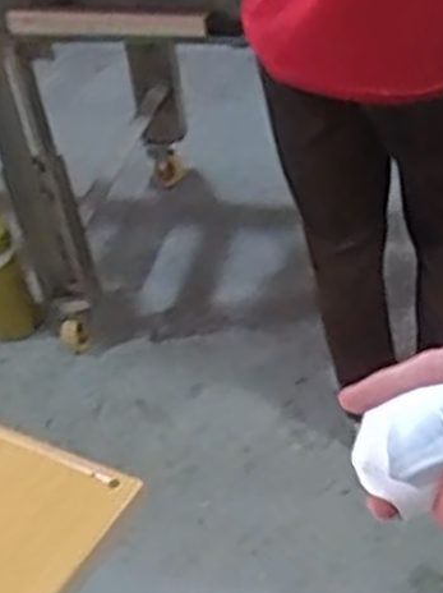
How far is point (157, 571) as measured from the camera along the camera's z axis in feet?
4.863

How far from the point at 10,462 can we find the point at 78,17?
82.3cm

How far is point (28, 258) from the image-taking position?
6.170 ft

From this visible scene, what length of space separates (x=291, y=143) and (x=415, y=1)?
32.6 centimetres

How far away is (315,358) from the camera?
1.766 meters

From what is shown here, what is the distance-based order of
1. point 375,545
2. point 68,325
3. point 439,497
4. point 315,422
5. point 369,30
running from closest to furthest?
point 439,497 → point 369,30 → point 375,545 → point 315,422 → point 68,325

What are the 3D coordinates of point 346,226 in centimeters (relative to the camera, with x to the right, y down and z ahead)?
(18.4, -10.1, 137.2)

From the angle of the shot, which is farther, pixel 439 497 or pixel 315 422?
pixel 315 422

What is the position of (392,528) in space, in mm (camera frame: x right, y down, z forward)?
(273, 369, 1438)

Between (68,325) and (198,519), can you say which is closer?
(198,519)

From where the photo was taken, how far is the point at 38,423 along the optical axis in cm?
176.5

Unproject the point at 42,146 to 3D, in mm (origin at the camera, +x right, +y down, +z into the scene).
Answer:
(-311, -258, 1671)

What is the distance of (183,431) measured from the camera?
1.712m

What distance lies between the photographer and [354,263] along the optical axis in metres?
1.391

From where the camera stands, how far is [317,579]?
1.410 m

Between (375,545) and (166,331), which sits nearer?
(375,545)

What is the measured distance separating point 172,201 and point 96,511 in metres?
1.636

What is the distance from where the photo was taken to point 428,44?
107.1 centimetres

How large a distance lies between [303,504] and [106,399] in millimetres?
470

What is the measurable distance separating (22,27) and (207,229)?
0.772 m

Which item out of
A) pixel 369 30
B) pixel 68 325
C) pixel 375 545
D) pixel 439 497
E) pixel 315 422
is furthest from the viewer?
pixel 68 325

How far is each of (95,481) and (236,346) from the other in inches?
41.75

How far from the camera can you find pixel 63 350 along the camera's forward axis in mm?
1929
